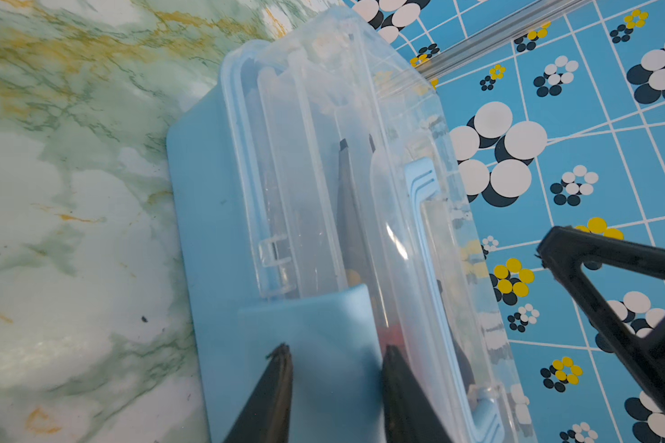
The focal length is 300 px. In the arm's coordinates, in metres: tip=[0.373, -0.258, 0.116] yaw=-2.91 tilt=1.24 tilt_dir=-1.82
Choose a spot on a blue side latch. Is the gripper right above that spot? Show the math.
Blue side latch: at (319, 326)
Going straight down, the gripper lands at: (333, 362)
Error right in the picture: about -0.006 m
Error up in the picture: about 0.010 m
Picture right, in the arm's axes = (cos(yaw), sin(yaw)) = (cos(-2.91), sin(-2.91)) = (-0.973, -0.230)
Picture up, in the arm's axes = (-sin(yaw), cos(yaw)) = (0.230, -0.973)
Move = error right * picture right + error up * picture up = -0.006 * (-0.973, -0.230) + 0.010 * (0.230, -0.973) = (0.008, -0.008) m
New position = tip + move = (0.373, -0.258) + (0.008, -0.008) = (0.381, -0.266) m
Distance to move = sqrt(0.008^2 + (-0.008)^2) = 0.011 m
Lined up (within 0.02 m)? 0.011 < 0.02, so yes
